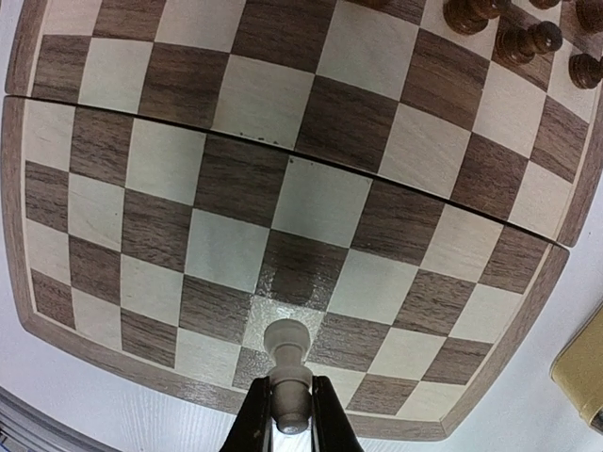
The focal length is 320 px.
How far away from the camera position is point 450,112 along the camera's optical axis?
0.104 metres

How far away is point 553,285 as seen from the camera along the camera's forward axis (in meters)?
0.125

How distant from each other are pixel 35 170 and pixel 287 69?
12.3cm

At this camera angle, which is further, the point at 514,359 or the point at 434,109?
the point at 514,359

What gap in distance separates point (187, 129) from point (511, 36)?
125 millimetres

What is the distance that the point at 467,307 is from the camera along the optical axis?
0.424 feet

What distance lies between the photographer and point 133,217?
0.399 feet

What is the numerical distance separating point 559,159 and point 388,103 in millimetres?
83

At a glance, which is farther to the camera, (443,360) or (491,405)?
(491,405)

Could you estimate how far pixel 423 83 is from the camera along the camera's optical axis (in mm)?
101

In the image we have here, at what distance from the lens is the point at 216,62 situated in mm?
102

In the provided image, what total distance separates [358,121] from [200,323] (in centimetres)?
10.7

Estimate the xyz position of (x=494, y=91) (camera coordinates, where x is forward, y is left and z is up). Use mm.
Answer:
(100, -76, 51)

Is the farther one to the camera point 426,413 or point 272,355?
point 426,413

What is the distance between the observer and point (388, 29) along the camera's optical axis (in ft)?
0.313

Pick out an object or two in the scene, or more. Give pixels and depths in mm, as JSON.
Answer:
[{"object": "board", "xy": [236, 179], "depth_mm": 115}, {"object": "cream-white pawn", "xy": [287, 367], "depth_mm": 93}]

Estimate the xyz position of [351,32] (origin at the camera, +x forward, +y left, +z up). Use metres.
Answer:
(0.097, -0.020, 0.067)

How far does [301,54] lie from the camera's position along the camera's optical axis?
0.328ft
